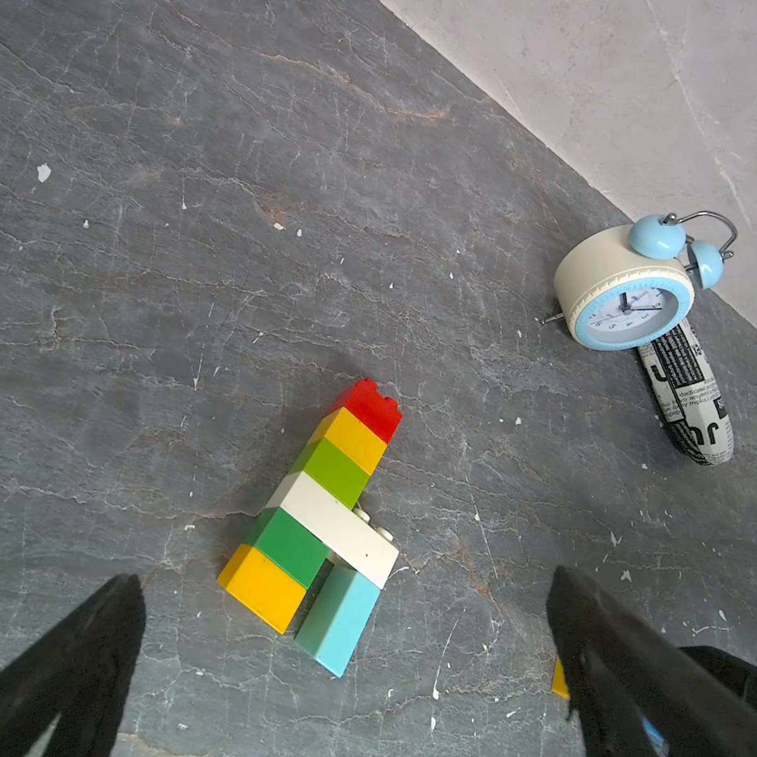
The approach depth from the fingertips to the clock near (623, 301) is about 0.24 m.
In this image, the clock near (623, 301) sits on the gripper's right.
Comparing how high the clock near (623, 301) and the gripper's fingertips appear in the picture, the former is higher.
